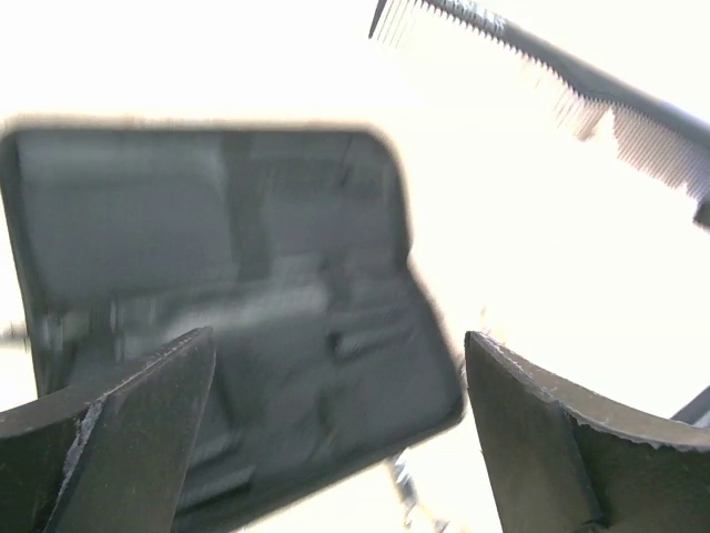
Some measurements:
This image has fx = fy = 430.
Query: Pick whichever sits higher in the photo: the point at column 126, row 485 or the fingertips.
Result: In the photo, the fingertips appear higher than the point at column 126, row 485.
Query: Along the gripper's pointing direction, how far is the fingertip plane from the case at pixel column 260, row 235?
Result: Looks like 99mm.
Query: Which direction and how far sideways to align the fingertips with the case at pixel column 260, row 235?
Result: Roughly 49mm to the left for the case at pixel column 260, row 235.
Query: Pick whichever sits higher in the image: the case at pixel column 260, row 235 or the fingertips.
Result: In the image, the case at pixel column 260, row 235 appears higher than the fingertips.
